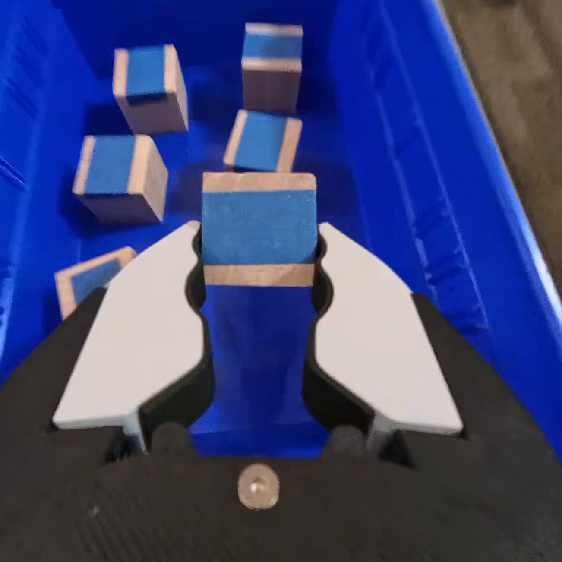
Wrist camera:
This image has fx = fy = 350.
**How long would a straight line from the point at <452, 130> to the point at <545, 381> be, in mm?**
Around 95 mm.

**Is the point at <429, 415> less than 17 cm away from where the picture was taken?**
Yes.

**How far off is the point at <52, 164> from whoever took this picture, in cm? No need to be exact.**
Around 19 cm.

